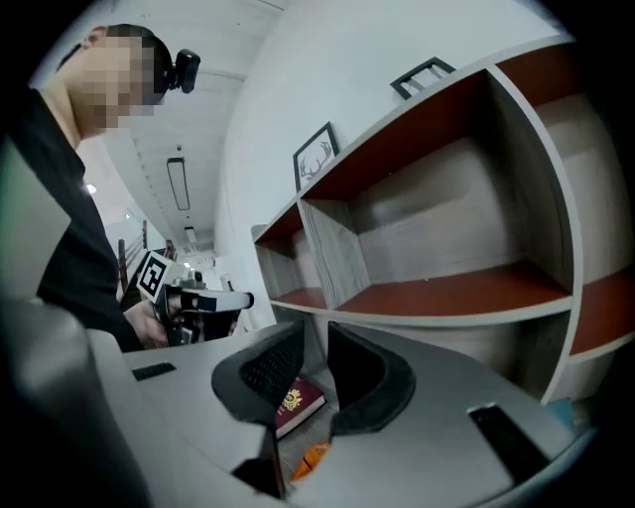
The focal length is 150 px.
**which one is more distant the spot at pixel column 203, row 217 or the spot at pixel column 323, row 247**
Farther: the spot at pixel column 203, row 217

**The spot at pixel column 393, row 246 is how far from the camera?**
It's about 27.6 cm away.

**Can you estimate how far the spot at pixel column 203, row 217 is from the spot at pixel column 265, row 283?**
Looks like 366.8 cm.

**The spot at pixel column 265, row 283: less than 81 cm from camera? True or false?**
true

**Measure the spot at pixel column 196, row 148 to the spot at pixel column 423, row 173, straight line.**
Roughly 239.6 cm.

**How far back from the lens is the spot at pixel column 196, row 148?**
I'd estimate 137.7 cm.

